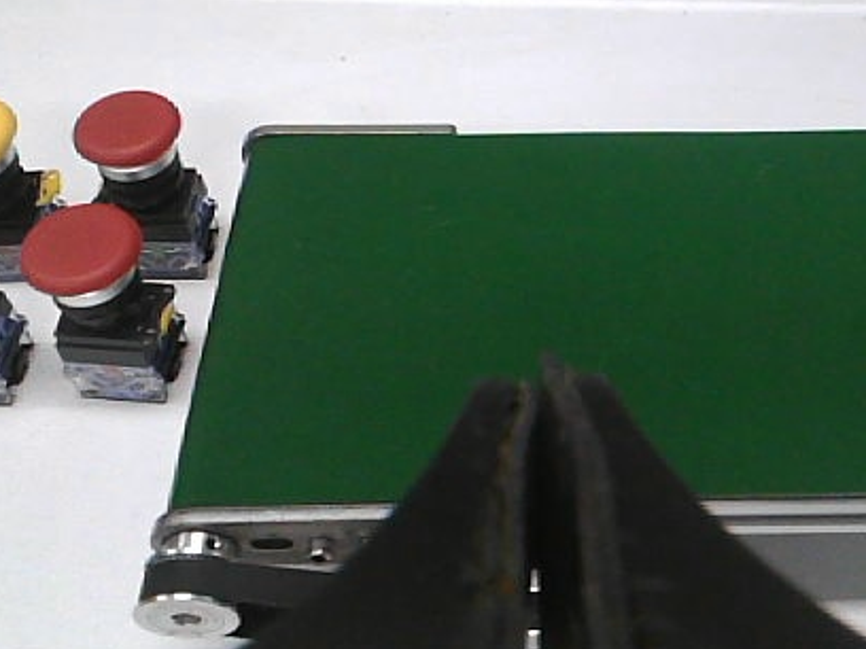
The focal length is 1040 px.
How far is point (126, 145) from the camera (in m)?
0.376
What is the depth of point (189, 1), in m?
0.554
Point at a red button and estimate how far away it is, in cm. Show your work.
Location: (128, 128)
Opposite edges: (75, 129), (179, 129)
Apparent size = 179 - 75 = 104 px
True size ≈ 3.7 cm
Distance = focal length * true size / apparent size = 1040 * 3.7 / 104 = 37.0 cm
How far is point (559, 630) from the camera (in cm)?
9.7
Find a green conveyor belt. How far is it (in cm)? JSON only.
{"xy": [862, 312], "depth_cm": 33.8}
